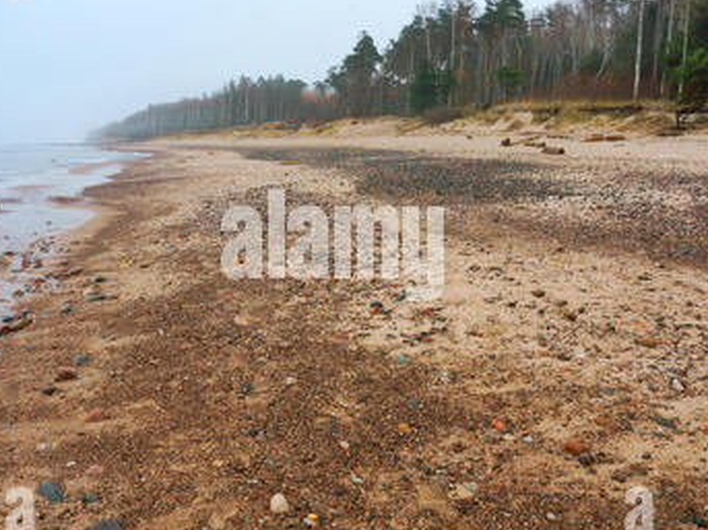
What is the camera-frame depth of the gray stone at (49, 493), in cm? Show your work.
Edges: (35, 491), (64, 491)
Real size across the line of sight ≈ 18.5 cm
Size in the image = 64 - 35 = 29 px
Focal length ≈ 480 px
Distance from the camera = focal length × real size / size in the image = 480 × 18.5 / 29 = 306.2 cm
